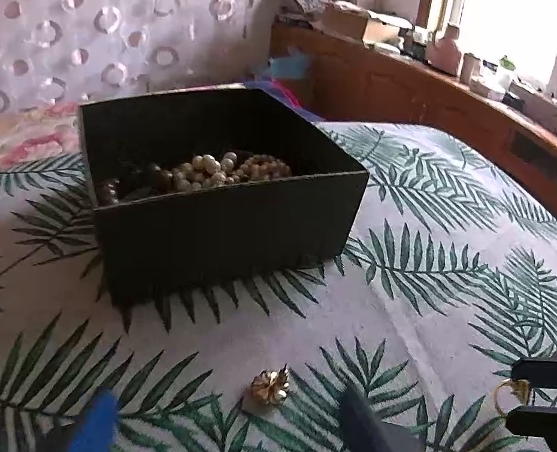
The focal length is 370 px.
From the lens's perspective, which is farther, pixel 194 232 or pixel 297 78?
pixel 297 78

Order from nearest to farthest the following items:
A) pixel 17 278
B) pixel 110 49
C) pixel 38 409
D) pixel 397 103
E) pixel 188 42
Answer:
pixel 38 409, pixel 17 278, pixel 397 103, pixel 110 49, pixel 188 42

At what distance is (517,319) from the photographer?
0.198m

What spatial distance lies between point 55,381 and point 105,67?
78.17 inches

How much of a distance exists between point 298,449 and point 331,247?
4.26 inches

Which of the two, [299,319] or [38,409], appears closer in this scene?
[38,409]

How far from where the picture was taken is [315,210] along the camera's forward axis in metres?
0.174

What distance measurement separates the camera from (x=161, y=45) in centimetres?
177.8

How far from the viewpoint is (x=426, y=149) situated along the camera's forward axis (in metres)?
0.387

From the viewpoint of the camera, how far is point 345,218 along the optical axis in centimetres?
18.9

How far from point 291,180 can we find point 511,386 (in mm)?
158

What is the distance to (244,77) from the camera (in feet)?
7.005

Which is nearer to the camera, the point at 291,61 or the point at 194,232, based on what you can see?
the point at 194,232

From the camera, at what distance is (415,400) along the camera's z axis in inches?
5.63

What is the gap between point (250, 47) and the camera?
2.037m

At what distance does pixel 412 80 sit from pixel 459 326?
146.0 cm

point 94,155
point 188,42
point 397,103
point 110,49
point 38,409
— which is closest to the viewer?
point 38,409

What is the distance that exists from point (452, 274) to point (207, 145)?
7.24 inches

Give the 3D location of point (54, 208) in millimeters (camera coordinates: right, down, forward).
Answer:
(-141, -17, 206)

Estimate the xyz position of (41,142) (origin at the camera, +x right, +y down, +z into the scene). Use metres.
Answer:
(-0.666, -0.275, 0.893)

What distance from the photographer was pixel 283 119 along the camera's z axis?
0.235 metres

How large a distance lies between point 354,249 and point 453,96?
1.327 meters

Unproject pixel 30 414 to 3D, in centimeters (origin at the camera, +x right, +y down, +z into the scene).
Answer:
(-9.5, 7.0, 10.4)
